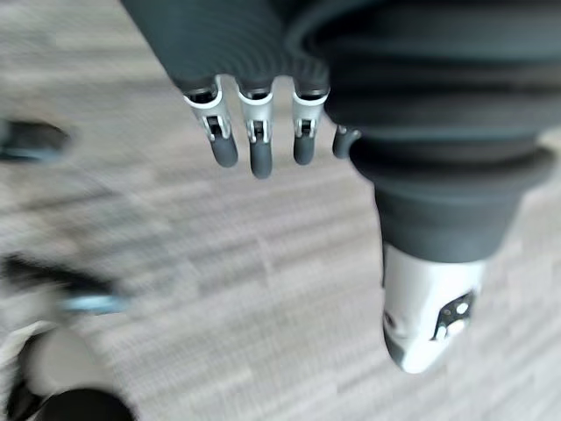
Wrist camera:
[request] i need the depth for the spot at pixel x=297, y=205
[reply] ~65 cm
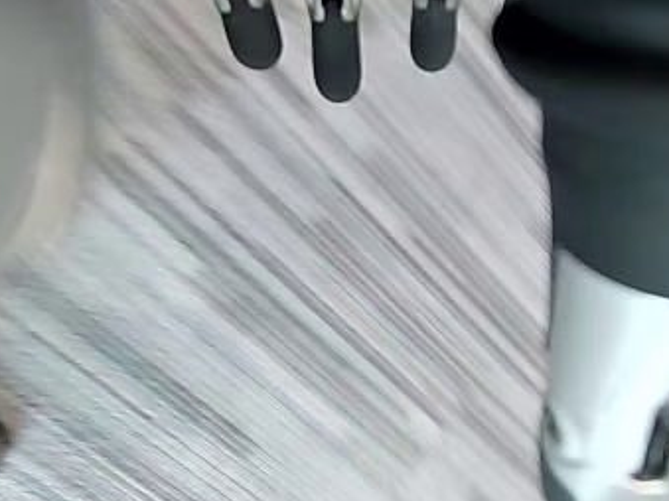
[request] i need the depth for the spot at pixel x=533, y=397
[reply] ~77 cm
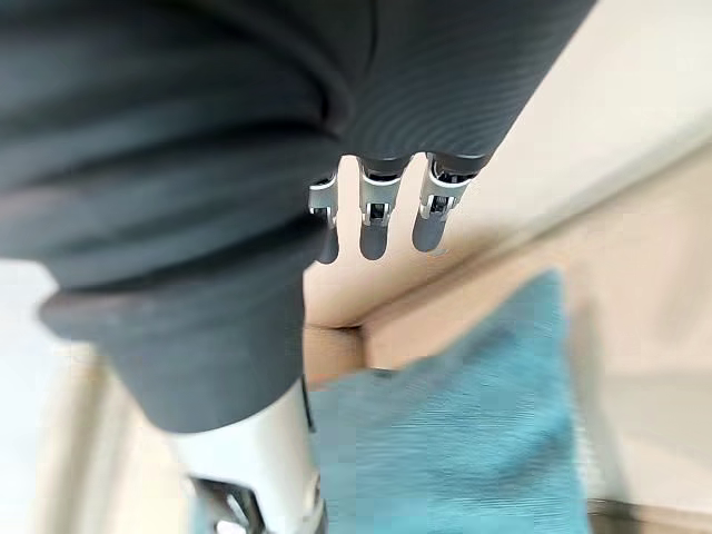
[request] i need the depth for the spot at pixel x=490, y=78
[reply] ~6 cm
